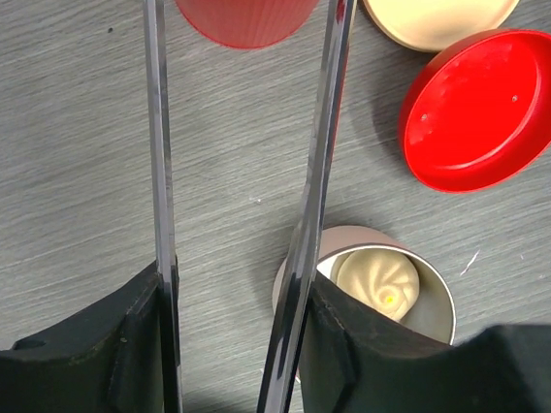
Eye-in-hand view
Along the camera's viewing axis, the red lid seen at (x=488, y=110) is twelve inches out.
The real-world distance between the red lid seen at (x=488, y=110) and the red cup seen at (x=245, y=12) is approximately eight inches.
Comparing how far the red cup seen at (x=245, y=12) and the lunch box seen at (x=438, y=289) are from the camera, the nearer is the red cup.
The direct distance between point (x=467, y=197) and point (x=411, y=283) works out to three inches.
The distance from point (x=193, y=123) to the lunch box seen at (x=438, y=289) is eight inches.
Looking through the camera, point (x=467, y=197) is about thirteen inches away.
The 3D distance between point (x=142, y=228) and point (x=86, y=189) comes to two inches.
The straight-line distance between point (x=518, y=119) and point (x=487, y=37) is three inches.
